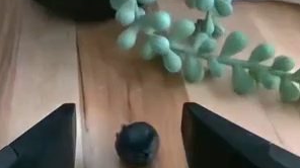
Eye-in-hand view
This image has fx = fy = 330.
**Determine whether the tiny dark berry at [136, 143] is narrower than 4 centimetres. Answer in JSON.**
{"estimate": true}

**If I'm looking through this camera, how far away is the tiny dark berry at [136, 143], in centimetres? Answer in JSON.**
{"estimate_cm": 10.7}

